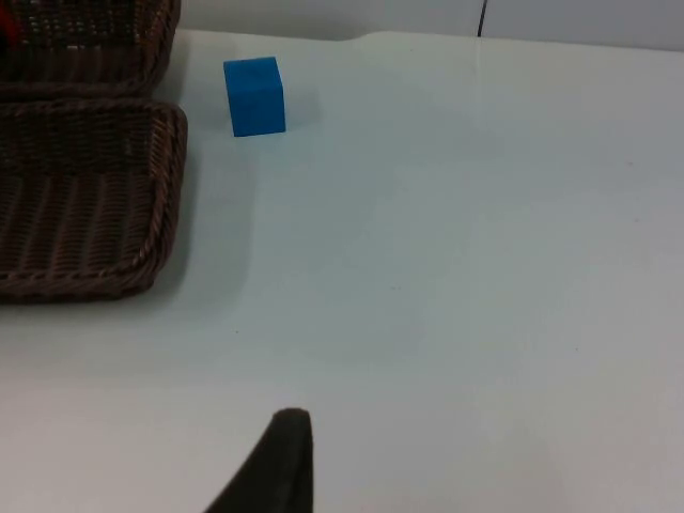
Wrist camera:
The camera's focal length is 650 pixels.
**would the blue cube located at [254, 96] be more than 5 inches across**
nope

